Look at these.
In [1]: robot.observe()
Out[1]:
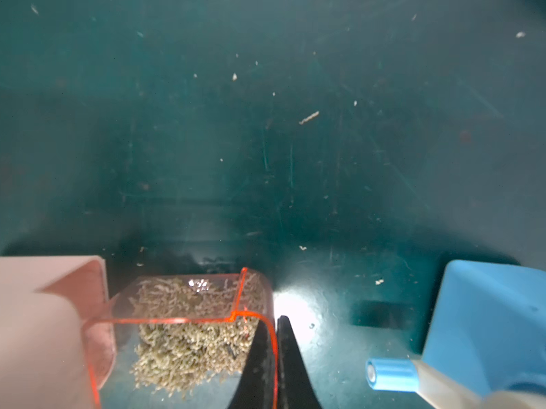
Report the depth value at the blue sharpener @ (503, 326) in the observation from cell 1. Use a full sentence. Looking through the camera, the blue sharpener @ (503, 326) in the observation from cell 1 is about 8.2 centimetres away.
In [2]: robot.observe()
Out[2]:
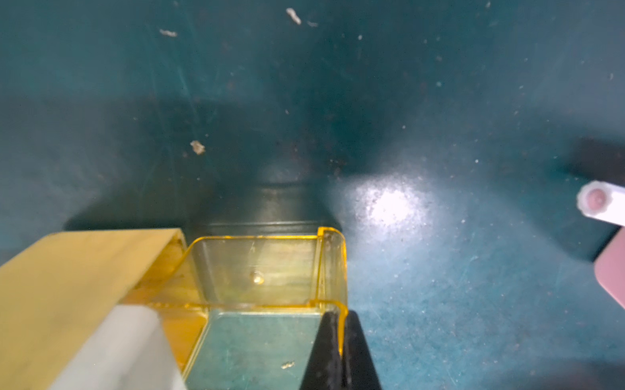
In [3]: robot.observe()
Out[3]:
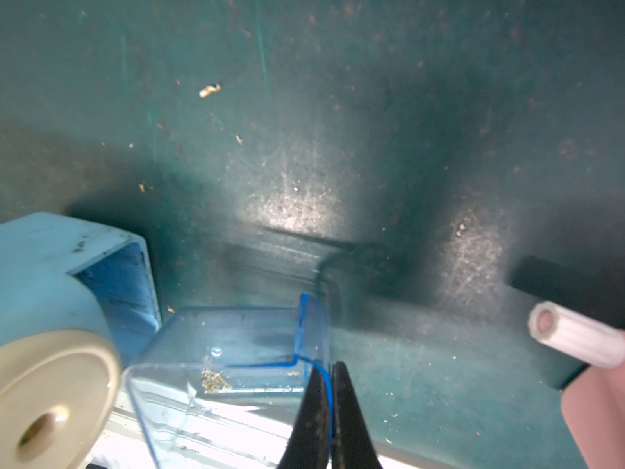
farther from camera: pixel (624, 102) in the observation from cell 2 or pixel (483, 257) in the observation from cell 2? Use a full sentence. Of pixel (624, 102) in the observation from cell 2 and pixel (483, 257) in the observation from cell 2, the camera is farther from pixel (483, 257) in the observation from cell 2.
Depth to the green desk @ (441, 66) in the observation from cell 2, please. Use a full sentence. The picture puts the green desk @ (441, 66) in the observation from cell 2 at a depth of 8.0 centimetres.
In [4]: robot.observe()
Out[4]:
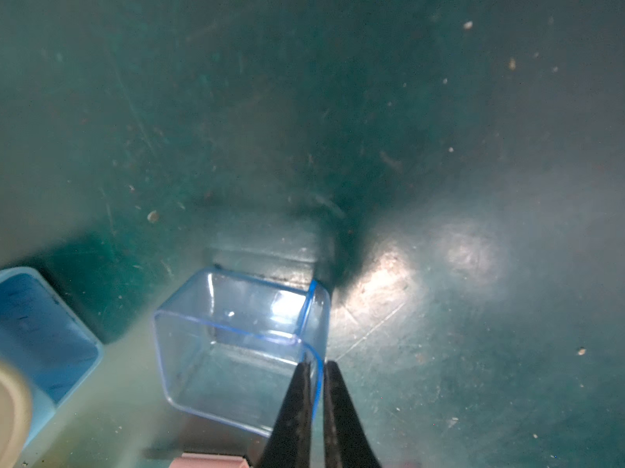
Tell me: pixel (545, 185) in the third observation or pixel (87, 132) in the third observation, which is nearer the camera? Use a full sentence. In the comparison between pixel (545, 185) in the third observation and pixel (87, 132) in the third observation, the closer to the camera is pixel (545, 185) in the third observation.
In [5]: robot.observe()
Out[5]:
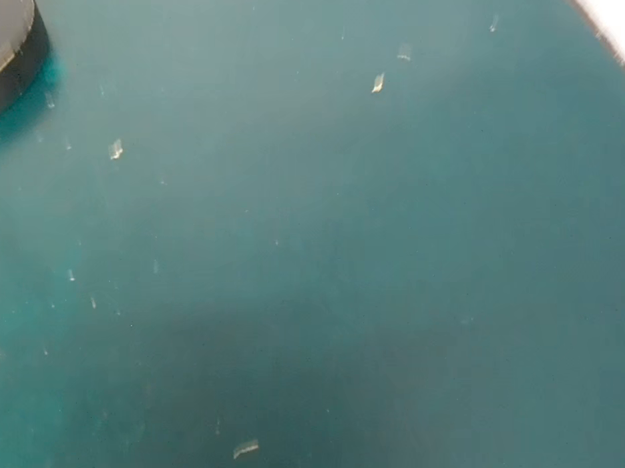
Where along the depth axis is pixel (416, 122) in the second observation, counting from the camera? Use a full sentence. From the lens, pixel (416, 122) in the second observation is about 8.8 centimetres away.
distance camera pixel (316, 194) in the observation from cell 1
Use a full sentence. Pixel (316, 194) in the observation from cell 1 sits 10.8 centimetres from the camera.
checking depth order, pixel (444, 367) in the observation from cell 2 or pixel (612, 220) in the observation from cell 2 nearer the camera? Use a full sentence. Between pixel (444, 367) in the observation from cell 2 and pixel (612, 220) in the observation from cell 2, the one closer to the camera is pixel (612, 220) in the observation from cell 2.
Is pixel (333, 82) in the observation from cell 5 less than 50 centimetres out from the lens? yes
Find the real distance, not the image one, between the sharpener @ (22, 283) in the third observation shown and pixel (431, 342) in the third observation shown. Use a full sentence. distance from the sharpener @ (22, 283) in the third observation shown to pixel (431, 342) in the third observation shown is roughly 13.7 centimetres
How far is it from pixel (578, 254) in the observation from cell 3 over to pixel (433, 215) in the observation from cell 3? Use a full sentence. Pixel (578, 254) in the observation from cell 3 and pixel (433, 215) in the observation from cell 3 are 4.5 centimetres apart.
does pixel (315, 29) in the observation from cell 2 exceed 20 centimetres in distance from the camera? no
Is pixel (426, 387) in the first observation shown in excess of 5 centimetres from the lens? yes
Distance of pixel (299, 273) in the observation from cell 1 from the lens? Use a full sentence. The scene depth at pixel (299, 273) in the observation from cell 1 is 11.3 centimetres.
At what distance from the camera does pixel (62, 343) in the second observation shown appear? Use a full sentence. Pixel (62, 343) in the second observation shown appears at a camera distance of 6.8 centimetres.
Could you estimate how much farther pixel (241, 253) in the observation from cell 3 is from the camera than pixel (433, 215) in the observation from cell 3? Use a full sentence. Relative to pixel (433, 215) in the observation from cell 3, pixel (241, 253) in the observation from cell 3 is further back by 2.4 centimetres.
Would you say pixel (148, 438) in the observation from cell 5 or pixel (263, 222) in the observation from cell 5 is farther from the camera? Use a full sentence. Depth comparison of pixel (148, 438) in the observation from cell 5 and pixel (263, 222) in the observation from cell 5: the farther is pixel (263, 222) in the observation from cell 5.
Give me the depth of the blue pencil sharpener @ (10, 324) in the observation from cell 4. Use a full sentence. The depth of the blue pencil sharpener @ (10, 324) in the observation from cell 4 is 11.0 centimetres.
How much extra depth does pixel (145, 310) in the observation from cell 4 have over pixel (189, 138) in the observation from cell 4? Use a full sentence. Along the depth axis, pixel (145, 310) in the observation from cell 4 lies beyond pixel (189, 138) in the observation from cell 4 by 3.8 centimetres.
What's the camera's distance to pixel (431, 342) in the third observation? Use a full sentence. The scene depth at pixel (431, 342) in the third observation is 10.5 centimetres.
